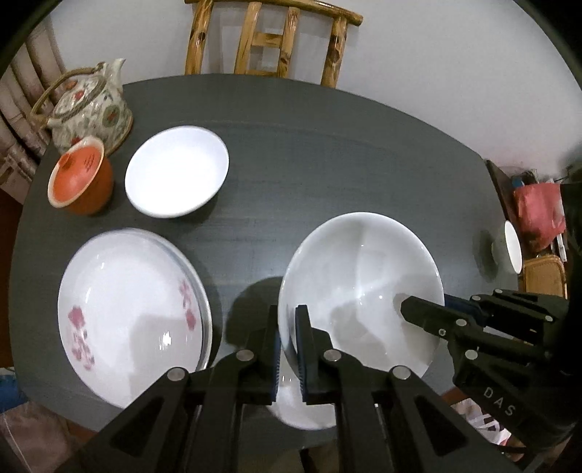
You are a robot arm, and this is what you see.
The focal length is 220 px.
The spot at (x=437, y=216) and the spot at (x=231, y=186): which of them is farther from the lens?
the spot at (x=437, y=216)
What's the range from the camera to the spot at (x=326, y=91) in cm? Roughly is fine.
35 cm
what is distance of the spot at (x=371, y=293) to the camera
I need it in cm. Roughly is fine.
15 cm
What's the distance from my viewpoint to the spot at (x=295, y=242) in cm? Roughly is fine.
25 cm
